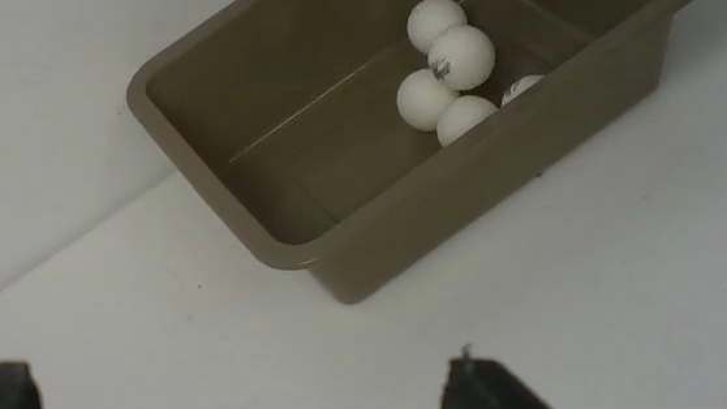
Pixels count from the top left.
camera depth of the spot at pixel column 252, row 20 (cm) ... 75.7
the spot at pixel column 369, row 268 depth estimate (cm) ... 66.6
sensor-to-spot at pixel column 56, row 11 distance (cm) ... 69.8
estimated 3D distance, the spot at pixel column 369, row 268 to the spot at pixel column 379, row 276 (cm) ... 1.9
the spot at pixel column 586, row 274 z-depth (cm) ... 66.5
the spot at pixel column 102, row 391 to the spot at pixel column 252, row 20 straight line (cm) ... 25.5
real distance the spot at pixel column 586, row 274 to the spot at pixel column 271, row 301 (cm) ... 18.3
depth reading for the spot at pixel column 271, row 301 (cm) ... 71.2
